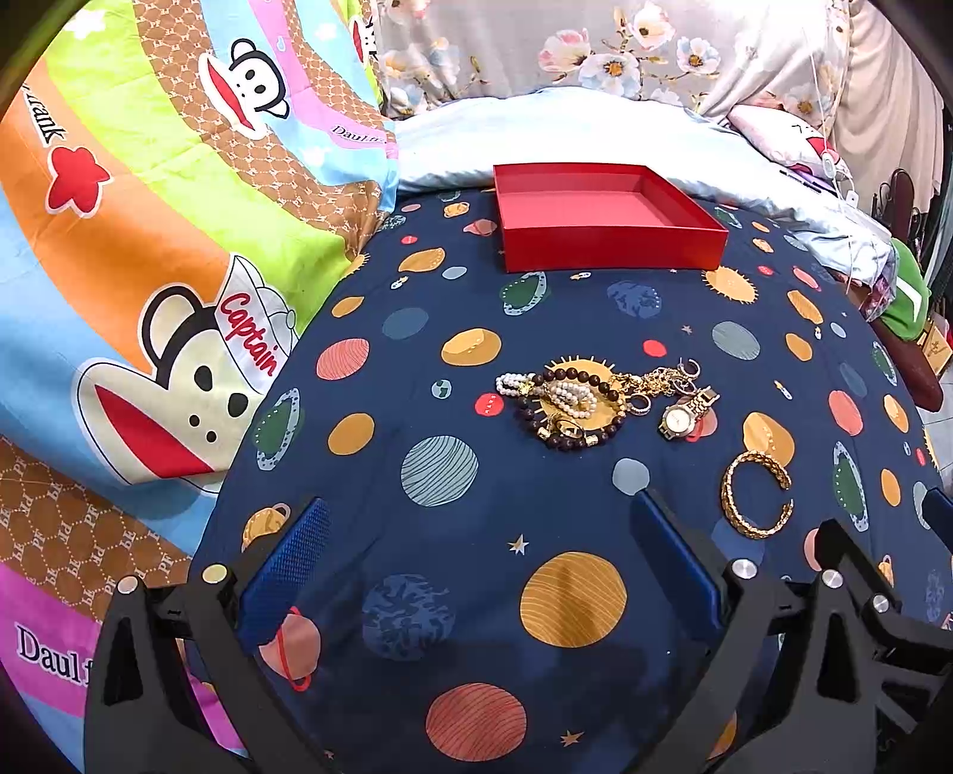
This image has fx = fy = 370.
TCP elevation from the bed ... 7.3 cm
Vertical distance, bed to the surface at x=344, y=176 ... 7.2 cm
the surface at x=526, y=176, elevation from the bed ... 2.7 cm
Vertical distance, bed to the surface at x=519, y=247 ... 2.8 cm
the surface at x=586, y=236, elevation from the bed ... 3.8 cm
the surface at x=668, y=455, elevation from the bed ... 0.0 cm
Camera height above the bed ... 19.4 cm
